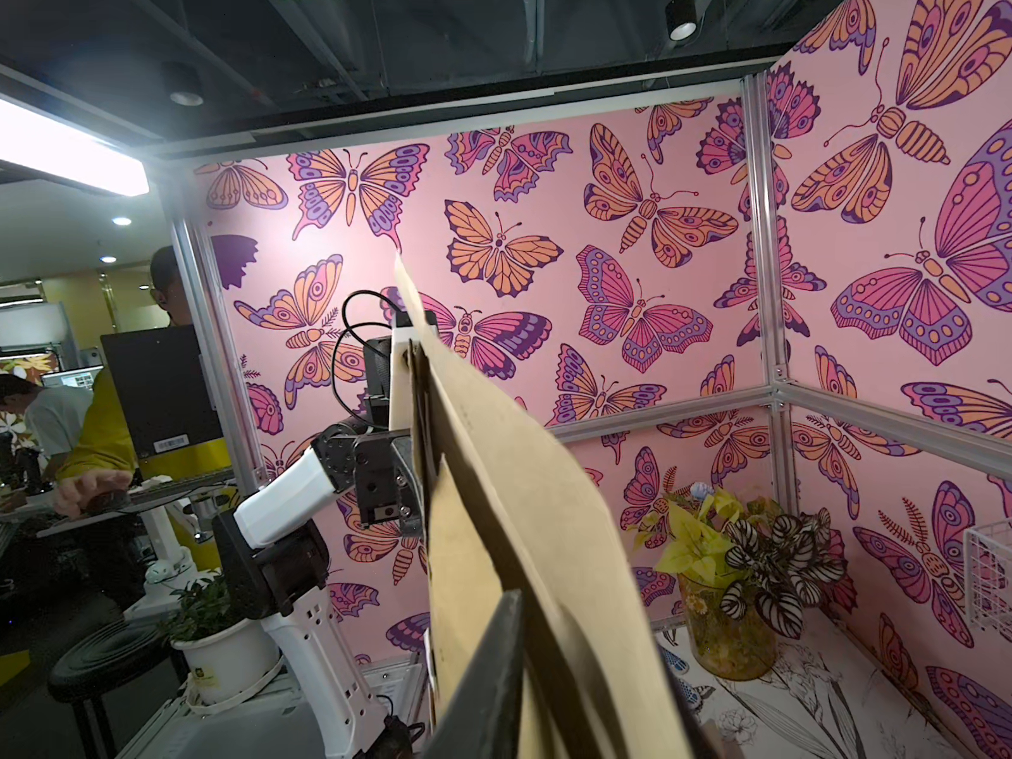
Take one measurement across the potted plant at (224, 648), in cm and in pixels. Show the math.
True size ≈ 22.1 cm
Endpoints: (189, 584), (247, 689)
Apparent size = sqrt((247 - 189)^2 + (689 - 584)^2) = 120 px
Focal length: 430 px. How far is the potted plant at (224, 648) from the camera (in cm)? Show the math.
Distance = focal length * true size / apparent size = 430 * 22.1 / 120 = 79.2 cm
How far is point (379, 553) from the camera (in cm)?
84.7
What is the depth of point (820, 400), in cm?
71.1
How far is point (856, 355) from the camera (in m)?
0.661
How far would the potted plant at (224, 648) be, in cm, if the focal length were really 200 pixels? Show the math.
Distance = focal length * true size / apparent size = 200 * 22.1 / 120 = 36.8 cm
